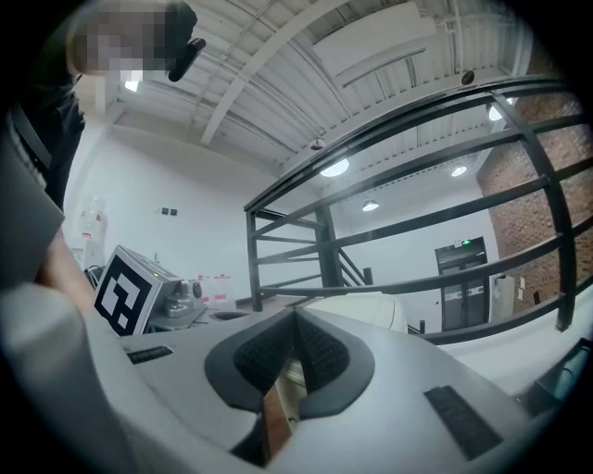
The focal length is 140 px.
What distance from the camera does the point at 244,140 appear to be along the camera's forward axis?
110.48 inches

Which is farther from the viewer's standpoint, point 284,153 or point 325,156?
point 284,153

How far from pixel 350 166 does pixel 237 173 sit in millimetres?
3532

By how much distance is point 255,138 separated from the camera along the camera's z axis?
9.291 ft

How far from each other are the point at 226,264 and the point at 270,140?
9.551ft

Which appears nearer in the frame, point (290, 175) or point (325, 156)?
point (325, 156)

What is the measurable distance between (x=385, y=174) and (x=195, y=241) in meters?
2.551

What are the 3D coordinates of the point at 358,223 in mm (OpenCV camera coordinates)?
(2725, -563, 5919)

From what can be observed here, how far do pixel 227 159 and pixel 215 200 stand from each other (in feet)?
3.613

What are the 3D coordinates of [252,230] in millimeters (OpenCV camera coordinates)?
(-353, -42, 1087)

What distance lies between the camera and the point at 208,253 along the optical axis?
6.940 feet

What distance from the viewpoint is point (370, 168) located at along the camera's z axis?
442.8 centimetres

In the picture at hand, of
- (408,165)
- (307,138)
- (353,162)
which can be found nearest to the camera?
(408,165)

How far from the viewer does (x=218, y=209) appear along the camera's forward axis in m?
2.411

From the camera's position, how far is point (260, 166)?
341.9cm

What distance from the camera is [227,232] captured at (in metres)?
2.441

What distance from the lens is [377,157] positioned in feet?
12.627
